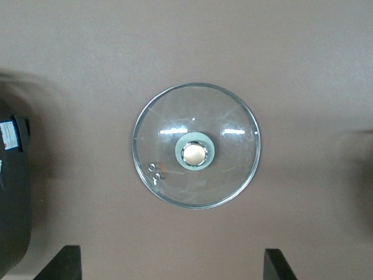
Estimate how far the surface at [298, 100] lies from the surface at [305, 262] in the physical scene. approximately 0.325m
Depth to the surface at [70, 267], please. approximately 0.136m
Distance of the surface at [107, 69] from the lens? approximately 0.578m
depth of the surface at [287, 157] approximately 0.585m
